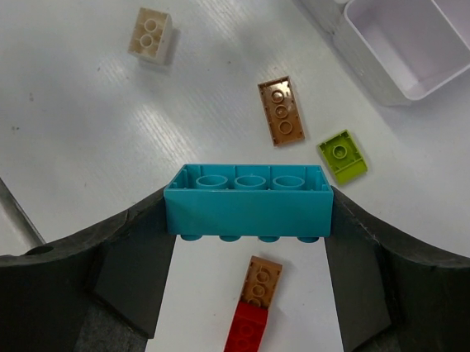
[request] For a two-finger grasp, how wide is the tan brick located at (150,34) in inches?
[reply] 1.5 in.
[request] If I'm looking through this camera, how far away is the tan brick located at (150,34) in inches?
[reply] 12.7 in.
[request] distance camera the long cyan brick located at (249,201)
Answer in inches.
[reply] 4.8 in.
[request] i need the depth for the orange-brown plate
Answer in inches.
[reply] 12.8 in.
